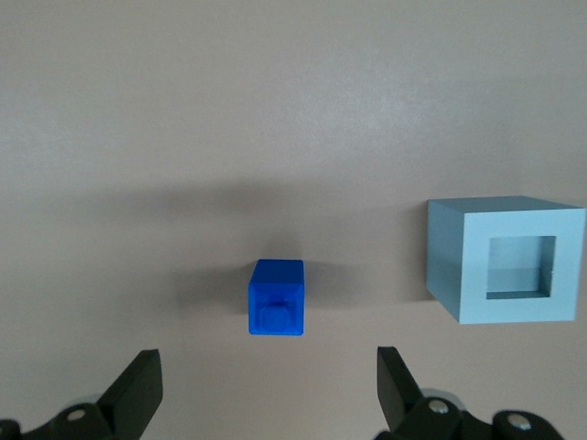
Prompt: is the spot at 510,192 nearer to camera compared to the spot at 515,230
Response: no

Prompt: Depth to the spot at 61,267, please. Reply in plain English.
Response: Close to 14.3 inches.

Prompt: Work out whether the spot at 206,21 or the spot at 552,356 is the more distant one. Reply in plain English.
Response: The spot at 552,356 is the more distant one.

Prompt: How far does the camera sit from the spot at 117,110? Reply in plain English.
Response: Close to 13.1 inches.

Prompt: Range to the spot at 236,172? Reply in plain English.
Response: Around 13.5 inches.

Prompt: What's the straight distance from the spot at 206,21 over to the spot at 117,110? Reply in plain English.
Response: Straight line: 4.5 inches.

